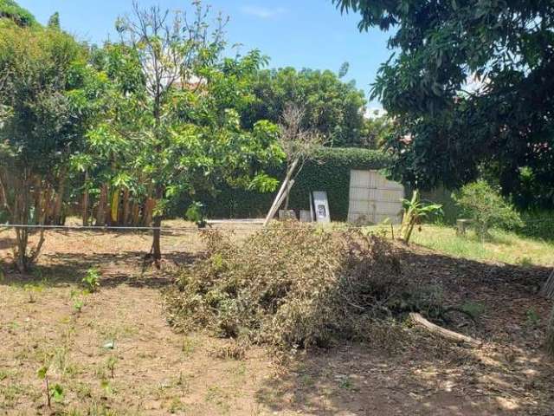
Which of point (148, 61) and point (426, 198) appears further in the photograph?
point (426, 198)

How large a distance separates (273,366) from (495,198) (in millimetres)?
10436

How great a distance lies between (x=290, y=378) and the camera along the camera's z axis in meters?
4.40

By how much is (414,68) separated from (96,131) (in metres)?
3.74

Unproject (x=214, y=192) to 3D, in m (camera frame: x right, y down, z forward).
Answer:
(-0.85, -0.20, 7.56)

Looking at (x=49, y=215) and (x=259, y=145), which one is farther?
(x=49, y=215)

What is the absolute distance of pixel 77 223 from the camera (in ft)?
40.9

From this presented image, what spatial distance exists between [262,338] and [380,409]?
1.61 m

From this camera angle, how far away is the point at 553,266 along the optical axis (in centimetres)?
1044

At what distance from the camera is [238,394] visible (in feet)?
13.3

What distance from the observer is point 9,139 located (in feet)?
22.3

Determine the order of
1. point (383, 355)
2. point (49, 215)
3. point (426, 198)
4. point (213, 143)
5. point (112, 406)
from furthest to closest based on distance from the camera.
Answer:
point (426, 198) > point (49, 215) > point (213, 143) > point (383, 355) > point (112, 406)

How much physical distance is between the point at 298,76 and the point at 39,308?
1763 centimetres

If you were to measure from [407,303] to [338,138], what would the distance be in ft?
55.9

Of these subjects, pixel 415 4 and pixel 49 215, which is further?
pixel 49 215

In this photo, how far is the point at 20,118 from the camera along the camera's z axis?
22.0 ft

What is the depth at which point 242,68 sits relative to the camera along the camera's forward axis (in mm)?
7777

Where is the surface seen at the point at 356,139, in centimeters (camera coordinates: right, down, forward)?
(327, -281, 2309)

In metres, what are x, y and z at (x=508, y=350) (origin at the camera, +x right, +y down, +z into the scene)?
(2.15, 1.32, 5.19)

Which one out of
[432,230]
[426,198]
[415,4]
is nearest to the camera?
[415,4]

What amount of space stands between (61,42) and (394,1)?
4.10 metres

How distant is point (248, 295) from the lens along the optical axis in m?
5.64

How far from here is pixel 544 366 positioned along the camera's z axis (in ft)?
15.8
